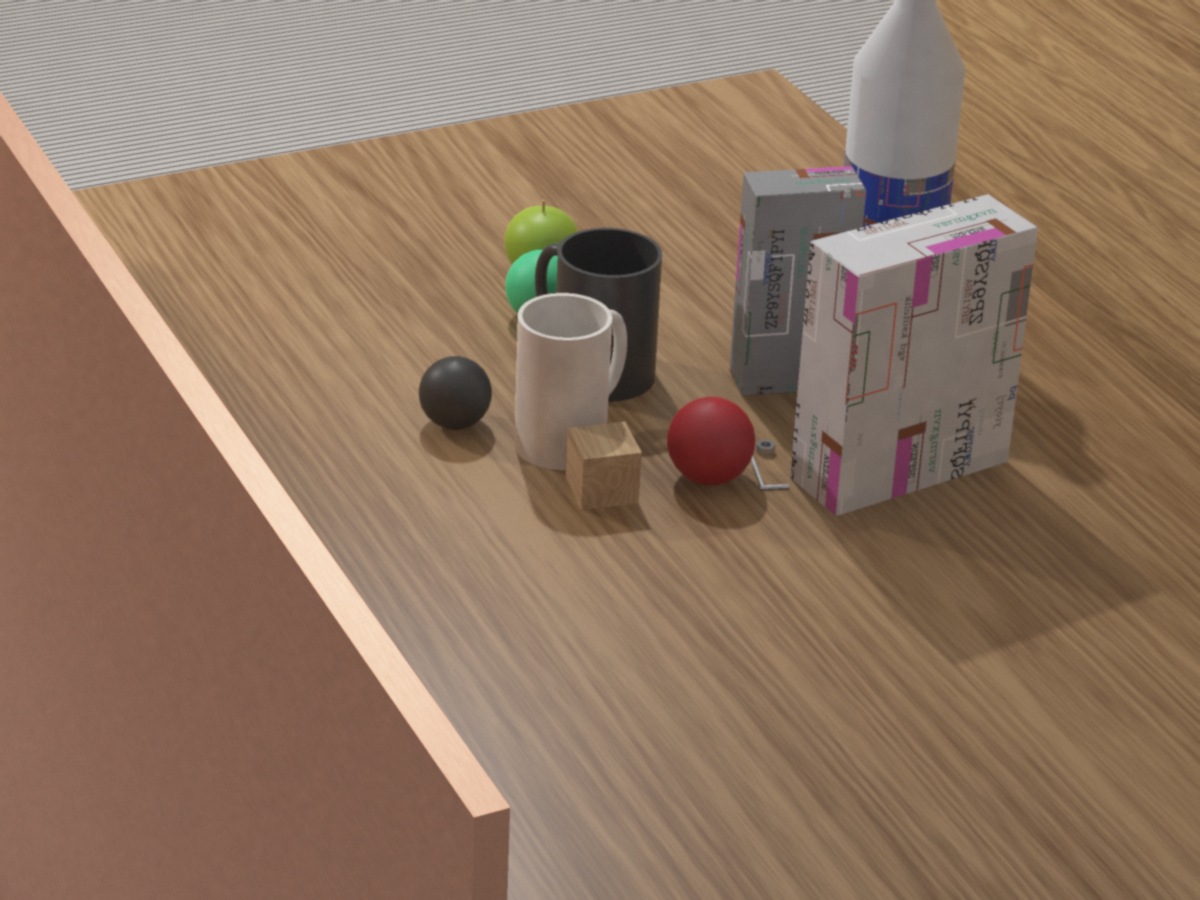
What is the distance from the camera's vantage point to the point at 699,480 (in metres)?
2.275

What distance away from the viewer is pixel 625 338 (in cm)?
234.1

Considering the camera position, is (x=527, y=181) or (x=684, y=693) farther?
(x=527, y=181)

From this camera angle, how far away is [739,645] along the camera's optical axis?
6.965ft

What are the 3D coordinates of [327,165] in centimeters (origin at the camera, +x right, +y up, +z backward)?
(-24.4, 25.4, -272.2)

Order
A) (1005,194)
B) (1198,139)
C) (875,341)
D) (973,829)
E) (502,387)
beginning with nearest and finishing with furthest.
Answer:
(973,829)
(875,341)
(502,387)
(1198,139)
(1005,194)

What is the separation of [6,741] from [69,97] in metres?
2.012

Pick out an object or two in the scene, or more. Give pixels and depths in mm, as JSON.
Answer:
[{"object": "block", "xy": [603, 465], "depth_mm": 2245}, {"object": "ball", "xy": [711, 441], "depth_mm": 2254}]

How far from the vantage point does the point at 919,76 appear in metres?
2.359

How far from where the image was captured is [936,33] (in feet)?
7.750

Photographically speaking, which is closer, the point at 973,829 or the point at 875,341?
the point at 973,829

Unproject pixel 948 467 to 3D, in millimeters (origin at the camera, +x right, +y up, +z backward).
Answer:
(264, -13, -2308)

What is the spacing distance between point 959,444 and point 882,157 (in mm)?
250

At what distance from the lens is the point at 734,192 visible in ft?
8.887

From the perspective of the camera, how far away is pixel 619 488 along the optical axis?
226.0 cm

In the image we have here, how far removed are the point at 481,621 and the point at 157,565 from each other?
25.2 centimetres

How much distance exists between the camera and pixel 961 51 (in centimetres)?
295.3

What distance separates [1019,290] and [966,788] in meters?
0.433
